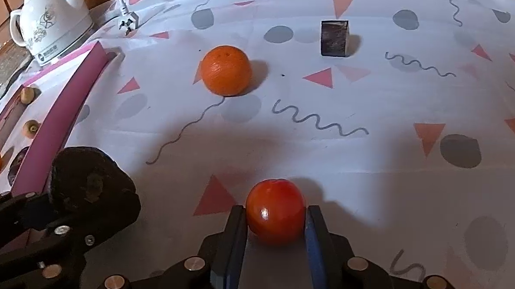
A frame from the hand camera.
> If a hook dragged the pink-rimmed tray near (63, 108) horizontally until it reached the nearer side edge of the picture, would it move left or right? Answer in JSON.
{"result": "left"}
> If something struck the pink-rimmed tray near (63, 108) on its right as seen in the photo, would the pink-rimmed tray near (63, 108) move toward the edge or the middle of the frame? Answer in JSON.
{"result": "the edge"}
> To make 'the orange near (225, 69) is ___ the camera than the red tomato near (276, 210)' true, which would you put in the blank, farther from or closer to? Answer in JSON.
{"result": "farther from"}
